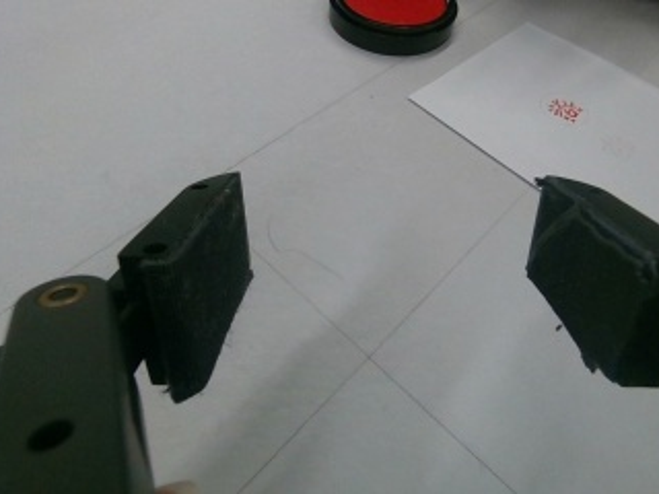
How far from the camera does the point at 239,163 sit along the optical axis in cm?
18.2

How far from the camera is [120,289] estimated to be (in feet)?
0.254

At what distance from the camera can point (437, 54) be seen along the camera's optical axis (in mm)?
228

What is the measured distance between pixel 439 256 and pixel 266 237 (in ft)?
0.207

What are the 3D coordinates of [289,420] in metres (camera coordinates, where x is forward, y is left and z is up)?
(0.129, 0.011, -0.050)

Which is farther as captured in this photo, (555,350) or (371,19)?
(371,19)

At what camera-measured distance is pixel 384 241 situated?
0.164 m

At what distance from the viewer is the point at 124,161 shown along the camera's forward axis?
0.591ft

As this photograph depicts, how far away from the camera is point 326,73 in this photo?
0.708 feet

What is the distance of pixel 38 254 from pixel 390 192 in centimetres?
12.6

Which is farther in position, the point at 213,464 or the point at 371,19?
the point at 371,19

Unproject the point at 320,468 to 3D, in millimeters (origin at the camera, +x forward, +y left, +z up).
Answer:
(122, 2, -61)

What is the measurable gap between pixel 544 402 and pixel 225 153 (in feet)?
0.486

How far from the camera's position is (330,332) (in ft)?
0.472

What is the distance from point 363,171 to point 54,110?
0.436 ft

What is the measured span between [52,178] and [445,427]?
0.166 m

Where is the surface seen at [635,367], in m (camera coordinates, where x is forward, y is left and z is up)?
(0.074, -0.054, -0.021)

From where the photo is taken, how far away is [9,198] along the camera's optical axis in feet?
0.551

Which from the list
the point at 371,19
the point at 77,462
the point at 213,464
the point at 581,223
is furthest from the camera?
the point at 371,19

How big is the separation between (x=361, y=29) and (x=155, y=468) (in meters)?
0.202

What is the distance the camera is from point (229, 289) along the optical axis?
9.9 cm

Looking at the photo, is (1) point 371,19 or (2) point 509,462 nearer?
(2) point 509,462

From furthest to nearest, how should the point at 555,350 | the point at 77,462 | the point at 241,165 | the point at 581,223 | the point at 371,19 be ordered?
the point at 371,19
the point at 241,165
the point at 555,350
the point at 581,223
the point at 77,462
